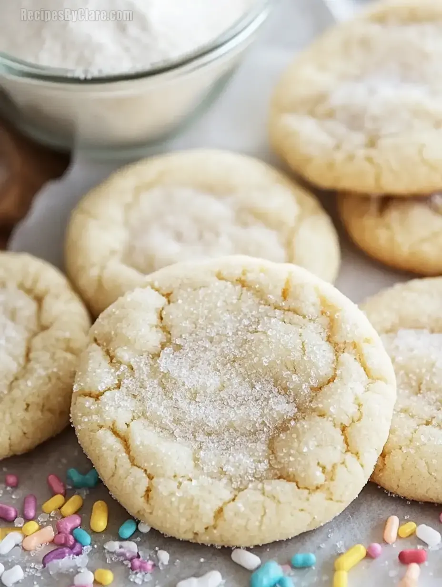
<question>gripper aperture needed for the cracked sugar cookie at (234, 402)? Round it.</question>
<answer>7 centimetres.</answer>
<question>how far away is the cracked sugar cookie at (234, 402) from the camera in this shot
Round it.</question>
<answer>24 centimetres.</answer>
